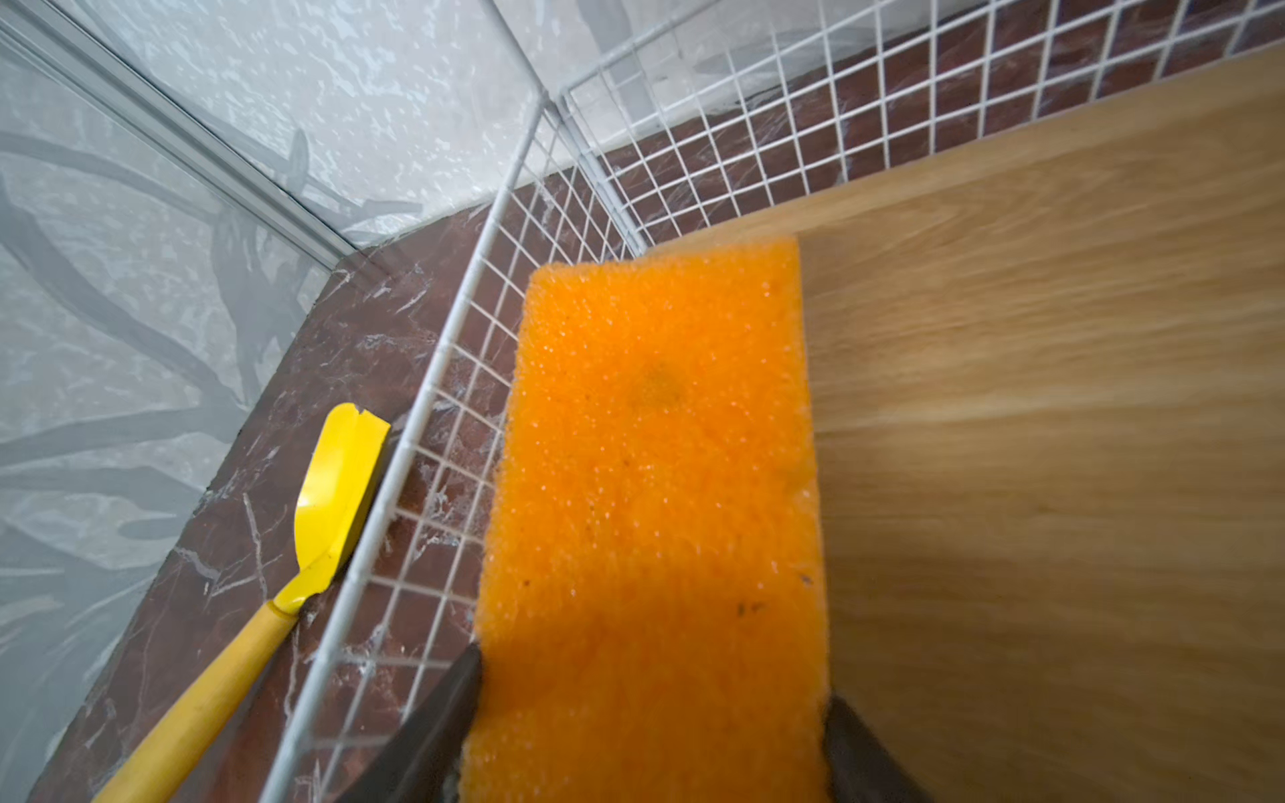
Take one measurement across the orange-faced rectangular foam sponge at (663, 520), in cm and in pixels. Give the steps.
Physical size ≈ 6.2 cm
Edge pixels: (491, 522), (817, 520)
Apparent size = √((817 − 491)² + (522 − 520)²) = 326 px
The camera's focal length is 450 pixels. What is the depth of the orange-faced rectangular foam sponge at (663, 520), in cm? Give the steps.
Depth = focal length × physical size / apparent size = 450 × 6.2 / 326 = 8.6 cm
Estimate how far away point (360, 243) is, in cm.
50.3
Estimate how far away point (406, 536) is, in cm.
22.1
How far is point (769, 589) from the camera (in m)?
0.076
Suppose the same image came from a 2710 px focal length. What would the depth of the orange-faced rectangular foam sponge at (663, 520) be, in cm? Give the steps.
Depth = focal length × physical size / apparent size = 2710 × 6.2 / 326 = 51.5 cm
